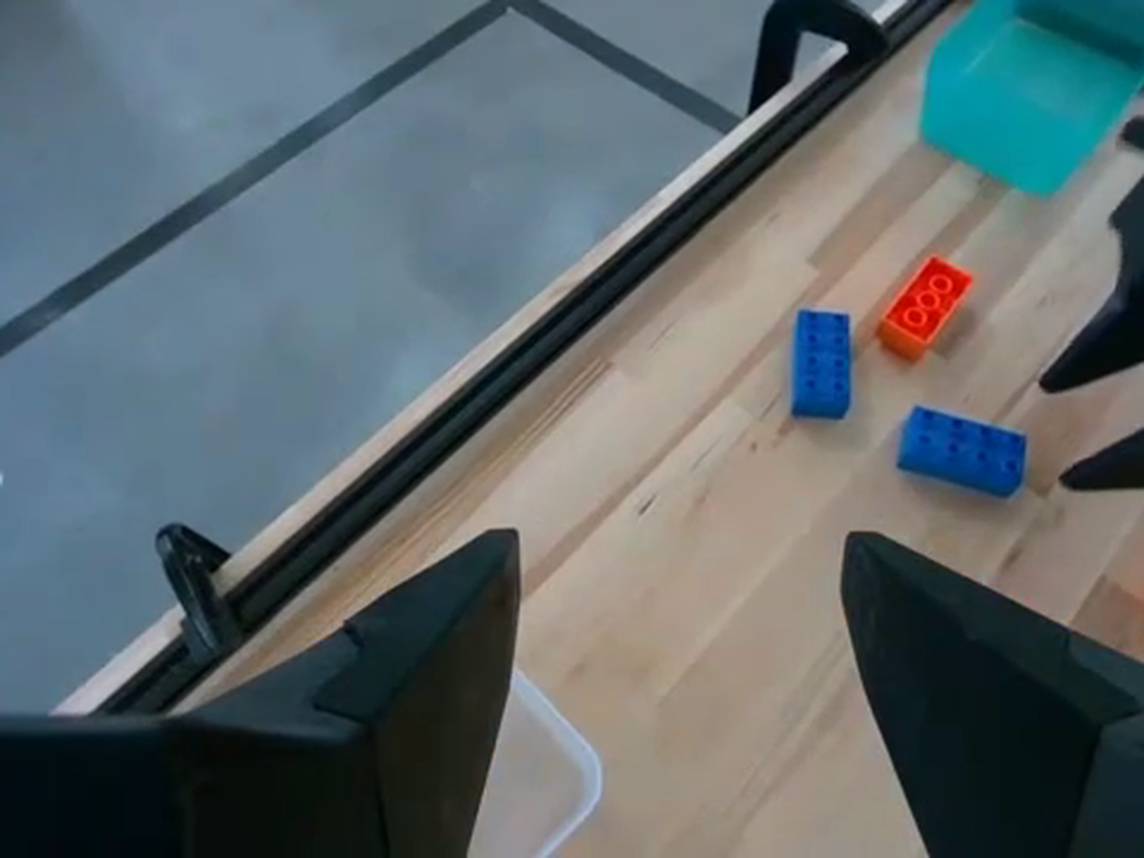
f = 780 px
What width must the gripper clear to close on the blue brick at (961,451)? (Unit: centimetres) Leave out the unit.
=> 3.5
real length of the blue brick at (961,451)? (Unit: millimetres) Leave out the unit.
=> 65
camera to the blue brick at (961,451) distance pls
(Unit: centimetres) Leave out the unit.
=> 42.4
